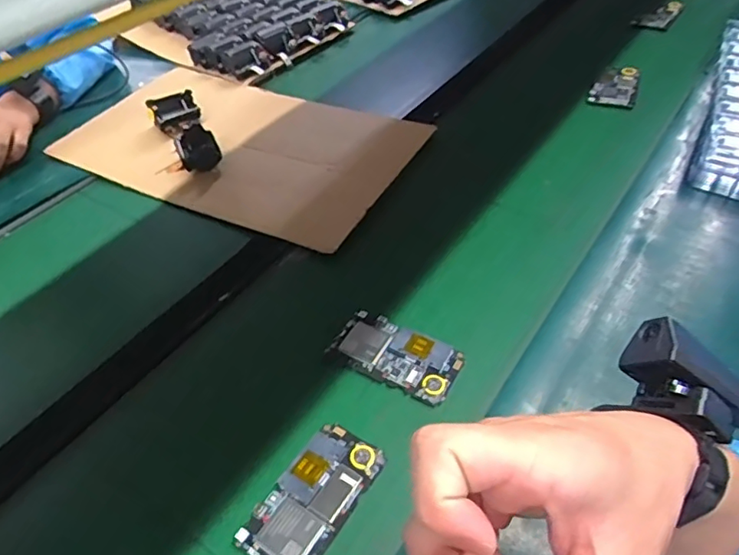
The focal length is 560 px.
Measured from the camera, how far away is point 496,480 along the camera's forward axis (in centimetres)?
19.8

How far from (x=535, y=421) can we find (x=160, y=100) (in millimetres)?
817

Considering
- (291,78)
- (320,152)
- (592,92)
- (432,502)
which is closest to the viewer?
(432,502)

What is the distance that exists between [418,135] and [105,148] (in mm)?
457

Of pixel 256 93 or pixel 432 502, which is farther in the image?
pixel 256 93

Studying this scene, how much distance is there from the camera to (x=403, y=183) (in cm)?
76.0

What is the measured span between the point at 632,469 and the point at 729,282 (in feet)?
1.532

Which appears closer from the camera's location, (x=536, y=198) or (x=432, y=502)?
(x=432, y=502)

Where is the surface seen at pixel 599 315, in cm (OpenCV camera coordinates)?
(23.3, 3.8, 56.3)

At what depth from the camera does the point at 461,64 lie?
40.52 inches

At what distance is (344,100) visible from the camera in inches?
39.69

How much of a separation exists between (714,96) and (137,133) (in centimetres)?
82.9

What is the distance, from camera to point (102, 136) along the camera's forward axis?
32.55 inches

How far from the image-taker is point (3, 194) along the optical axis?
800mm

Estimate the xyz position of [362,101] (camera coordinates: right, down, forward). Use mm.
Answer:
(-13, -321, 1016)

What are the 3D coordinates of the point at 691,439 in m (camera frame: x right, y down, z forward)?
(0.150, 0.076, 0.260)

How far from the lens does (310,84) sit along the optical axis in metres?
0.991

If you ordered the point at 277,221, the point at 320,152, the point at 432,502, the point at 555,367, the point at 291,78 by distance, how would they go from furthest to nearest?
the point at 291,78
the point at 320,152
the point at 277,221
the point at 555,367
the point at 432,502

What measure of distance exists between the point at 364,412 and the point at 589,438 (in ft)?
1.023

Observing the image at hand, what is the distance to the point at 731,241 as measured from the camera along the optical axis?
2.076ft

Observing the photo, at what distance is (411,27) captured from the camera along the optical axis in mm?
1101

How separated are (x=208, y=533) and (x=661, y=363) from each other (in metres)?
0.358

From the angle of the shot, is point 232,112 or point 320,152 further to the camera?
point 232,112
